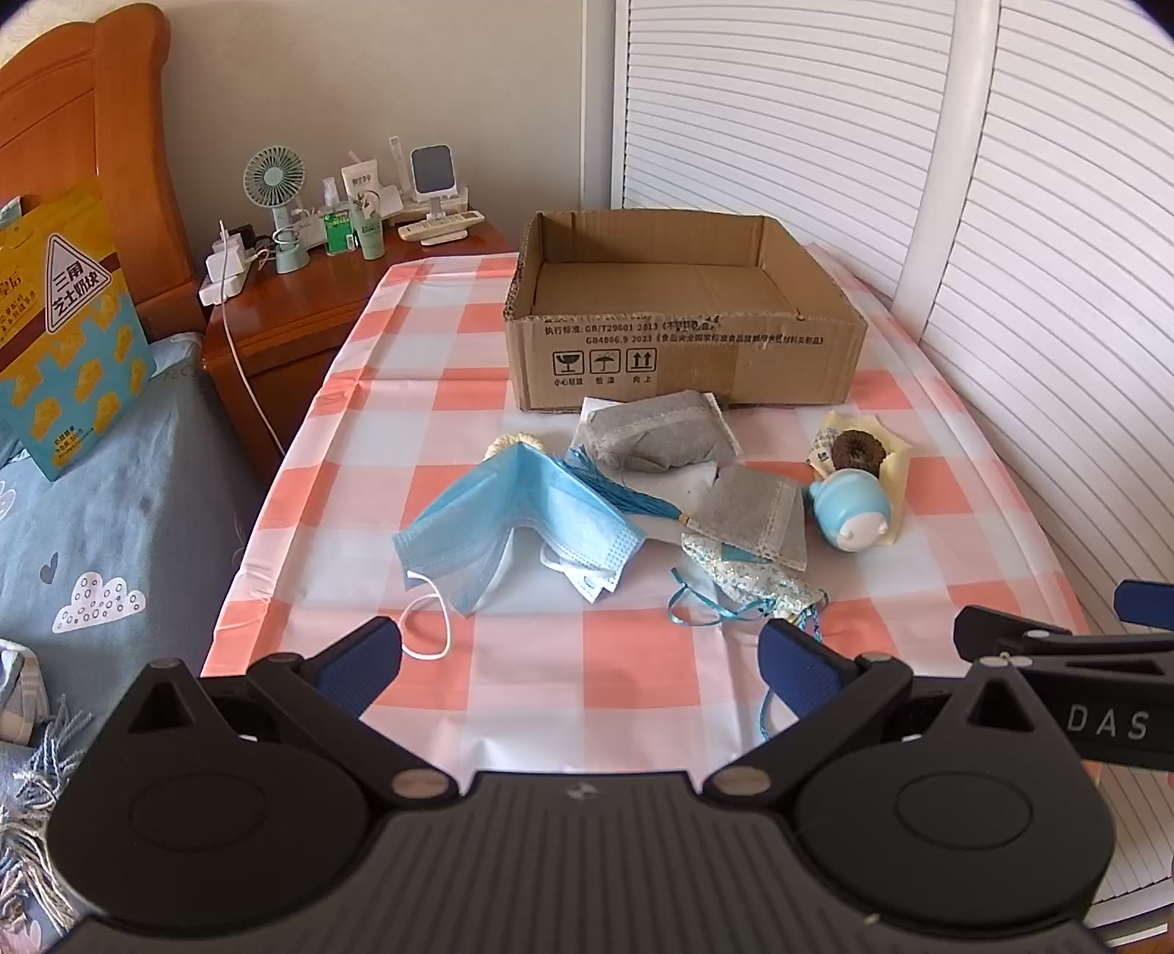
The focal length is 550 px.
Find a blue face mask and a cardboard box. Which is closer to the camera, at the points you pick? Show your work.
Blue face mask: at (454, 544), depth: about 26.3 cm
Cardboard box: at (613, 332), depth: about 34.5 cm
Compare the depths: 26.3 < 34.5
Closer to the camera: blue face mask
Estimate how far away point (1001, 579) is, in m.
0.28
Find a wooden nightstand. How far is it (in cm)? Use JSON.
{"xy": [291, 323], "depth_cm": 62.8}
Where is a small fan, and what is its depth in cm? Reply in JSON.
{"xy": [275, 173], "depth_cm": 64.6}
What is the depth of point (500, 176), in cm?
99.9
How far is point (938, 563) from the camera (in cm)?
29.3
